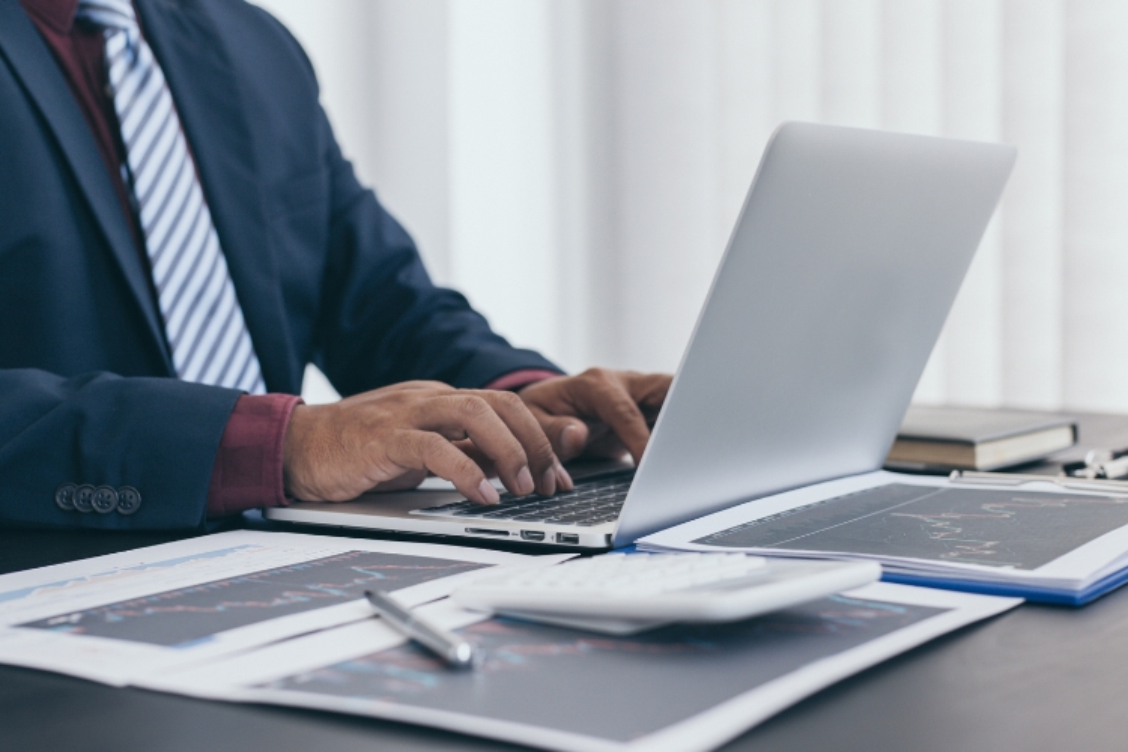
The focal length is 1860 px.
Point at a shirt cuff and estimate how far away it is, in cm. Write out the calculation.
Position in the image: (251, 456)
Endpoints: (230, 513), (272, 394)
Span in pixels = sqrt((272 - 230)**2 + (513 - 394)**2) = 126 px
True span ~ 7.7 cm
Depth = focal length * true span / span in pixels = 1860 * 7.7 / 126 = 113.7 cm
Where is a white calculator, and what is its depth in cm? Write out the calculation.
Position in the image: (659, 590)
Endpoints: (454, 599), (879, 575)
Span in pixels = sqrt((879 - 454)**2 + (599 - 575)**2) = 426 px
True span ~ 19.2 cm
Depth = focal length * true span / span in pixels = 1860 * 19.2 / 426 = 83.8 cm
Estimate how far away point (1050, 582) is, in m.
0.901
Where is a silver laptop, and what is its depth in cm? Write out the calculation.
Position in the image: (770, 346)
Endpoints: (289, 521), (1011, 154)
Span in pixels = sqrt((1011 - 289)**2 + (521 - 154)**2) = 810 px
True span ~ 46.3 cm
Depth = focal length * true span / span in pixels = 1860 * 46.3 / 810 = 106.3 cm
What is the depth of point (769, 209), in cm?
96.1
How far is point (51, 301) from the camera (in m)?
1.449
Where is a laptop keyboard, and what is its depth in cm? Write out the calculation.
Position in the image: (551, 507)
Endpoints: (412, 513), (626, 497)
Span in pixels = sqrt((626 - 412)**2 + (513 - 497)**2) = 215 px
True span ~ 12.7 cm
Depth = focal length * true span / span in pixels = 1860 * 12.7 / 215 = 109.9 cm
